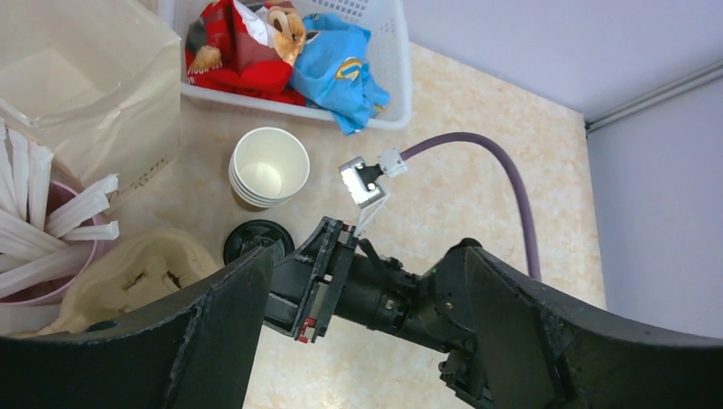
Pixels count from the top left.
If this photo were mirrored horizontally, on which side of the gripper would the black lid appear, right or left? right
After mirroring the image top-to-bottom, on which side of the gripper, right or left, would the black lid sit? left
